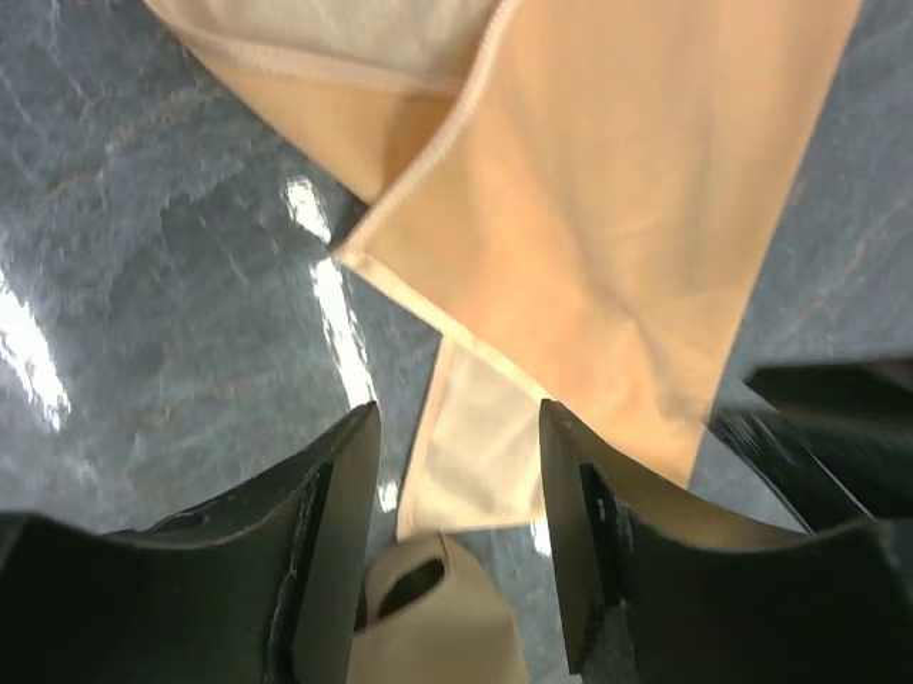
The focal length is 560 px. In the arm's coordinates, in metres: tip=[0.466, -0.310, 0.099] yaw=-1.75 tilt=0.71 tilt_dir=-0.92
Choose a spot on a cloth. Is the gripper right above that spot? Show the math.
Cloth: pixel (451, 634)
Going straight down, the gripper lands at: (349, 322)
Gap right in the picture ~ 0.022 m
Gap up in the picture ~ -0.143 m
Picture right, in the arm's axes = (cos(yaw), sin(yaw)) = (cos(-1.75), sin(-1.75)) = (-0.178, -0.984)
Picture up, in the arm's axes = (-sin(yaw), cos(yaw)) = (0.984, -0.178)
Move = gap right * picture right + gap up * picture up = 0.022 * (-0.178, -0.984) + (-0.143) * (0.984, -0.178) = (-0.145, 0.004) m
New position = tip + move = (0.466, -0.310) + (-0.145, 0.004) = (0.321, -0.306) m
Distance to move = sqrt((-0.145)**2 + 0.004**2) = 0.145 m
Lined up (within 0.02 m)? 0.145 >= 0.02, so no
